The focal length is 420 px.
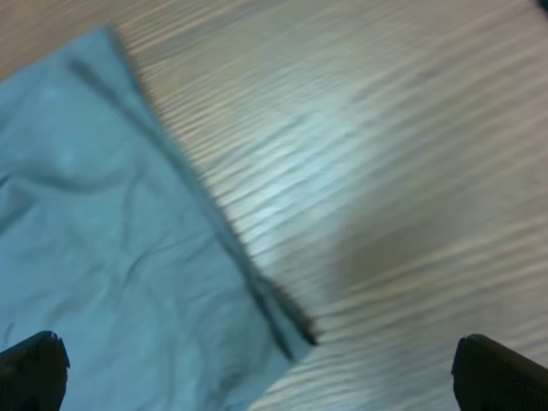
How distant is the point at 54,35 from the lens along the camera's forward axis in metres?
0.311

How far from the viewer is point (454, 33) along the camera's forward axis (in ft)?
0.880

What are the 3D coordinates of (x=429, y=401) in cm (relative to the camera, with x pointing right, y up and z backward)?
(10.1, -12.7, -27.1)

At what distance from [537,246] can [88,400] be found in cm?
32.9

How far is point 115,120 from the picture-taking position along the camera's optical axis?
29.3 cm

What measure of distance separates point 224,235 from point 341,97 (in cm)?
12.4

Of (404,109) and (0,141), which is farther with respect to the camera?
(0,141)

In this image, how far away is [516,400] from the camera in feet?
0.245

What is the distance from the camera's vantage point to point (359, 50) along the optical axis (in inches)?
10.92

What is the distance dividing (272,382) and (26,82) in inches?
11.03

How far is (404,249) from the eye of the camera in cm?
27.3

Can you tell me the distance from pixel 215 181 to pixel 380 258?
0.406 feet

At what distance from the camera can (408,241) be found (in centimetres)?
27.3

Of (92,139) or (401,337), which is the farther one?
(92,139)

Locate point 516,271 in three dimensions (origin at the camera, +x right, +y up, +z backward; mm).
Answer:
(151, -41, -263)

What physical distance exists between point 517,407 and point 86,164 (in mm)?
293

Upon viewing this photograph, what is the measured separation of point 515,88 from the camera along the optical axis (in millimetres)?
263

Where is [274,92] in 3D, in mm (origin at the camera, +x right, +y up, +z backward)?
(0, 78, -286)

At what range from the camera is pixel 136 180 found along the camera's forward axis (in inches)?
11.78

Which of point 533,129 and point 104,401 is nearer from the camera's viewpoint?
point 533,129

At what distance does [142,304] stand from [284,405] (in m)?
0.123
